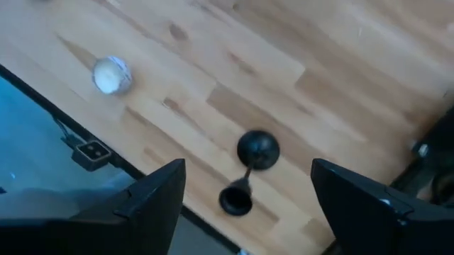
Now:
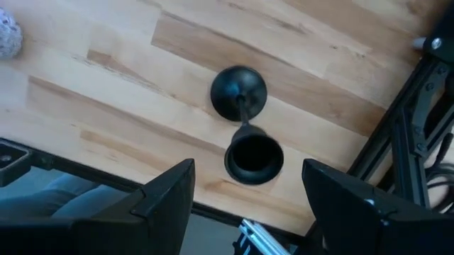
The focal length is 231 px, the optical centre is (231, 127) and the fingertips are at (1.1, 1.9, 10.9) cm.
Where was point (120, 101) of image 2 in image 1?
[175, 134]
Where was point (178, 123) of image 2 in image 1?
[209, 159]
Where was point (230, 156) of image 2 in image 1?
[223, 194]
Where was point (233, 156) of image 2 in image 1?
[225, 194]
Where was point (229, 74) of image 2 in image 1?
[254, 135]
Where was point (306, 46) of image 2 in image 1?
[314, 126]
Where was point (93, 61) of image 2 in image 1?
[166, 105]
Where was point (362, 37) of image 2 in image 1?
[361, 129]
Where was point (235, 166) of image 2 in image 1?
[224, 200]
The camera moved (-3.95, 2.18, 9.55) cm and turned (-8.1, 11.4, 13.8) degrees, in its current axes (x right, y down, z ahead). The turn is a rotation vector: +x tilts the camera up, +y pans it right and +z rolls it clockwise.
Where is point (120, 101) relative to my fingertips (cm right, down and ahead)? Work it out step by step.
Match in image 1: (175, 134)
Lens distortion: small
Without the rotation = (175, 134) rotated by (8.1, -11.4, -13.8) degrees = (123, 121)
Shift in y = 121 - 101 = 20 px
Pixels from centre = 121 - 127 = -6 px
Depth = (focal length * move down - pixels from centre * move ahead) / shift = (231 * 2.18 - (-6) * 9.55) / 20 = (503.58 - (-57.3)) / 20 = 560.88 / 20 = 28.0 cm
Right of the camera ~ -13.7 cm
Down from the camera ~ -3.2 cm
From the fingertips = (right, down, depth) - fingertips = (-13.7, -3.2, 28.0) - (1.1, 1.9, 10.9) = (-14.8, -5.1, 17.1) cm
Between the fingers? no
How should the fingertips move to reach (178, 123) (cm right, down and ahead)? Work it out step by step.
Match in image 1: (209, 159)
Lens distortion: small
Without the rotation = (209, 159) rotated by (8.1, -11.4, -13.8) degrees = (167, 137)
Shift in y = 137 - 123 = 14 px
Pixels from centre = 137 - 127 = 10 px
Depth = (focal length * move down - pixels from centre * move ahead) / shift = (231 * 2.18 - 10 * 9.55) / 14 = (503.58 - 95.5) / 14 = 408.08 / 14 = 29.1 cm
Right of the camera = (x - centre x) * depth / focal length = (178 - 231) * 29.1 / 231 = -6.7 cm
Down from the camera = (y - centre y) * depth / focal length = (123 - 127) * 29.1 / 231 = -0.5 cm
From the fingertips = (right, down, depth) - fingertips = (-6.7, -0.5, 29.1) - (1.1, 1.9, 10.9) = (-7.8, -2.4, 18.2) cm
Between the fingers? no
